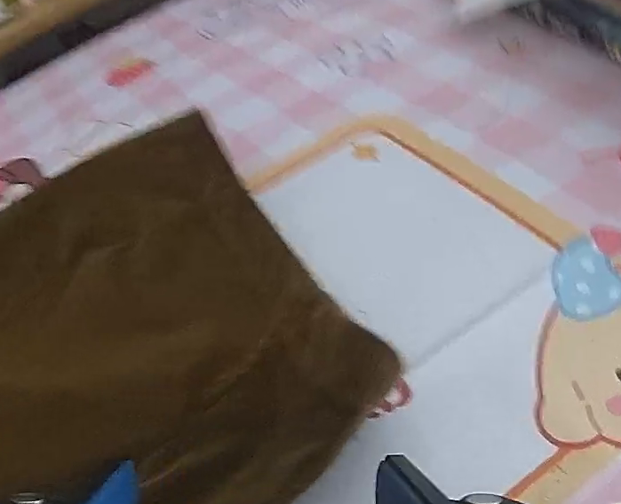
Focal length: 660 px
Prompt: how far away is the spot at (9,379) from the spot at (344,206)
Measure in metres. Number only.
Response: 0.16

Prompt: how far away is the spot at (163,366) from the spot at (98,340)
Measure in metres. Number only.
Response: 0.04

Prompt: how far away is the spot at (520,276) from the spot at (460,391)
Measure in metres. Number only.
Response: 0.06

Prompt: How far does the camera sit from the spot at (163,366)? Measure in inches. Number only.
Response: 9

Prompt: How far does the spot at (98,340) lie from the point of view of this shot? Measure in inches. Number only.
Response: 10

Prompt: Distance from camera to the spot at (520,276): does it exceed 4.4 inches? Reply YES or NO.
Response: YES

